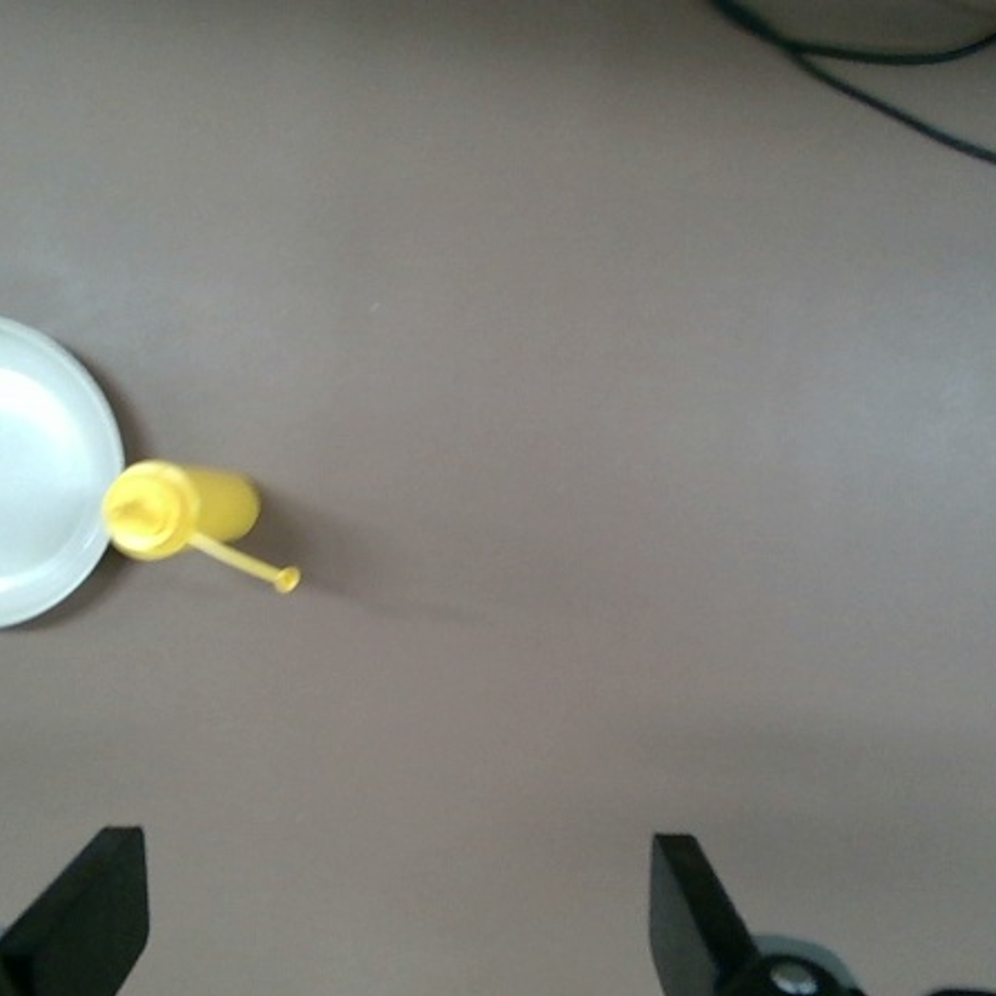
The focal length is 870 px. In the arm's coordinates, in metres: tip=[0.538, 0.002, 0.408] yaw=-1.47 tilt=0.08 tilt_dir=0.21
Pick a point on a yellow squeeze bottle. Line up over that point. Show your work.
Yellow squeeze bottle: pixel (161, 506)
Going straight down, the gripper lands at: (445, 605)
Offset right in the image ≈ -0.135 m
Offset up in the image ≈ 0.067 m
Image right, in the arm's axes = (cos(yaw), sin(yaw)) = (cos(-1.47), sin(-1.47)) = (0.101, -0.995)
Image up, in the arm's axes = (-sin(yaw), cos(yaw)) = (0.995, 0.101)
Move = offset right · image right + offset up · image up = -0.135 · (0.101, -0.995) + 0.067 · (0.995, 0.101) = (0.053, 0.141) m
Target = tip + move = (0.538, 0.002) + (0.053, 0.141) = (0.591, 0.143) m
Length of the move = √(0.053² + 0.141²) = 0.151 m
Lined up to begin with (within 0.02 m)? 0.151 ≥ 0.02, so no
